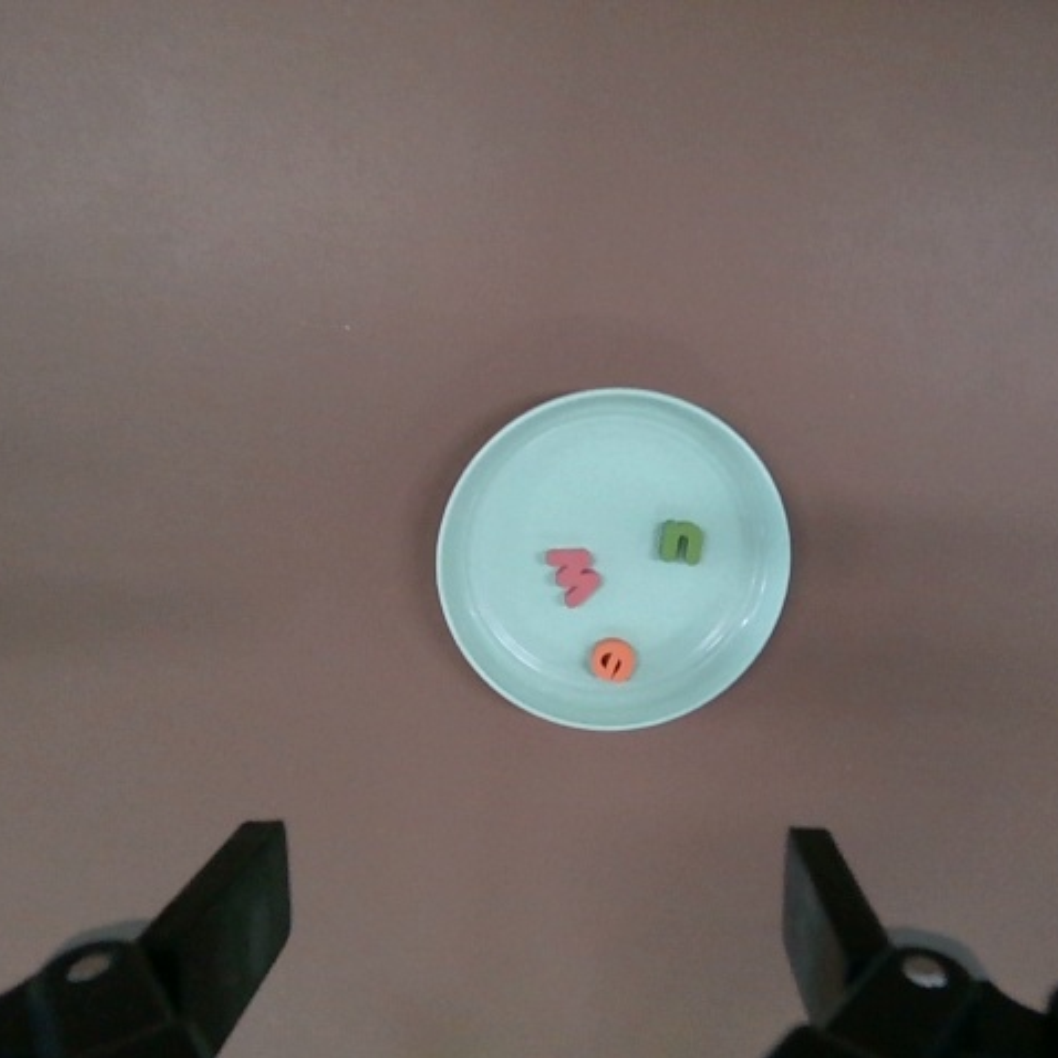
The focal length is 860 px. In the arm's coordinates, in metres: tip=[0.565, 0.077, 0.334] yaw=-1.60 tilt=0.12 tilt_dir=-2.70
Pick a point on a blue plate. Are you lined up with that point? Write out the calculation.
Blue plate: at (587, 470)
Where the gripper would land: (543, 511)
Offset right in the image ~ 0.025 m
Offset up in the image ~ 0.023 m
Image right, in the arm's axes = (cos(yaw), sin(yaw)) = (cos(-1.60), sin(-1.60)) = (-0.029, -1.000)
Image up, in the arm's axes = (-sin(yaw), cos(yaw)) = (1.000, -0.029)
Move = offset right * image right + offset up * image up = 0.025 * (-0.029, -1.000) + 0.023 * (1.000, -0.029) = (0.022, -0.026) m
New position = tip + move = (0.565, 0.077) + (0.022, -0.026) = (0.587, 0.051) m
Distance to move = sqrt(0.022**2 + (-0.026)**2) = 0.034 m
Lined up (within 0.02 m)? 0.034 >= 0.02, so no
